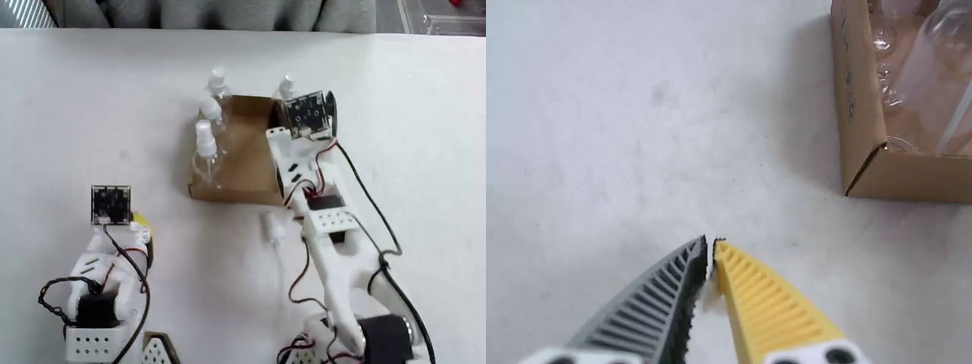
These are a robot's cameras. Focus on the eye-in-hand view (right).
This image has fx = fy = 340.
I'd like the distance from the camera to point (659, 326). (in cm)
8.8 cm.
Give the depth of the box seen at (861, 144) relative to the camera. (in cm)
15.7 cm, roughly.
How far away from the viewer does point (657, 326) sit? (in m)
0.088 m from the camera.
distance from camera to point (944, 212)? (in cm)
Approximately 17.7 cm.
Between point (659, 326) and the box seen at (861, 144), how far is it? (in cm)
roughly 11.8 cm
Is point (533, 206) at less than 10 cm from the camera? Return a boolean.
false
